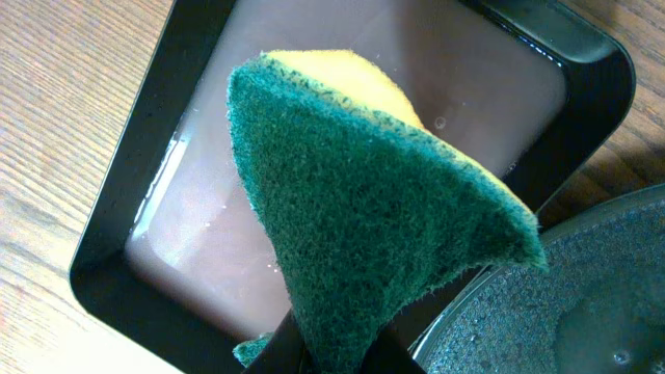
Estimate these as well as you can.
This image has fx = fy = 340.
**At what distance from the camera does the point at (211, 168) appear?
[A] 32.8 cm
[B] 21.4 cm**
B

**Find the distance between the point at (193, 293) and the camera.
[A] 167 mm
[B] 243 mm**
B

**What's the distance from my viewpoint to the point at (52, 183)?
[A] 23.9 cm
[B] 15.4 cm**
A

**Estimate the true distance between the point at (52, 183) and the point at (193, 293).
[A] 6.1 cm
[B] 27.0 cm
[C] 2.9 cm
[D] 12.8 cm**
D

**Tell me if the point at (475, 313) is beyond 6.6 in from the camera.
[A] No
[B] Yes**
B

